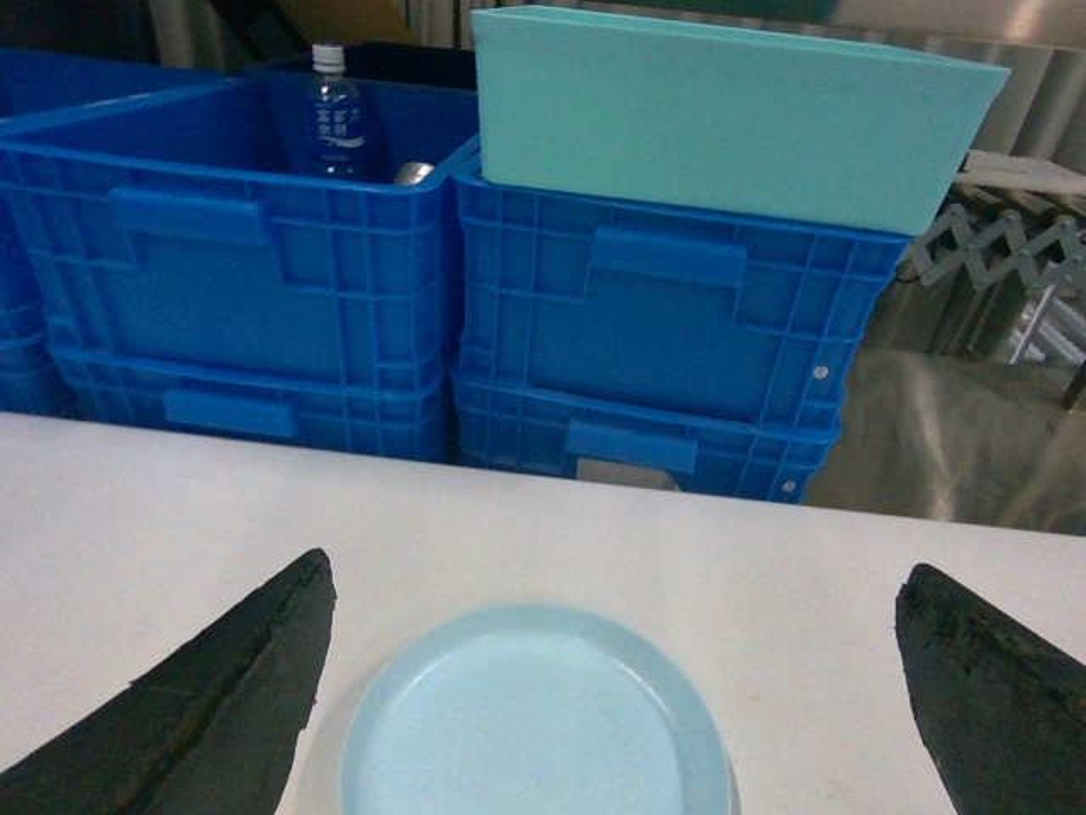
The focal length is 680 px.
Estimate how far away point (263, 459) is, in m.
0.520
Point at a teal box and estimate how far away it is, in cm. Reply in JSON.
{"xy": [713, 111], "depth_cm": 41.4}
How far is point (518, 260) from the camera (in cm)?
49.1
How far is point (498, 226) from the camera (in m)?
0.477
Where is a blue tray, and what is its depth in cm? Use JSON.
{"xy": [535, 722], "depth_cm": 35.6}
